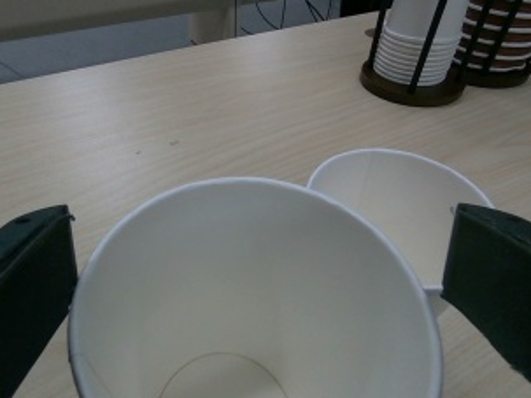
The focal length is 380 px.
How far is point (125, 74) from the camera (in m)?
0.441
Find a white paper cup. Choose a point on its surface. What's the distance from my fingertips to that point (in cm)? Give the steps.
Where the fingertips would meet: pixel (261, 213), depth ≈ 11.4 cm
White paper cup: pixel (251, 297), depth ≈ 13.9 cm
Ahead = object depth - fingertip depth = 13.9 - 11.4 = 2.5 cm
Right of the fingertips ≈ -0.2 cm
Down from the fingertips ≈ 3.2 cm
Straight-line distance = sqrt(ahead^2 + right^2 + down^2) = sqrt(2.5^2 + (-0.2)^2 + 3.2^2) = 4.1 cm
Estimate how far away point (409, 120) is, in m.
0.363
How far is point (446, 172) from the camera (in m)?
0.163
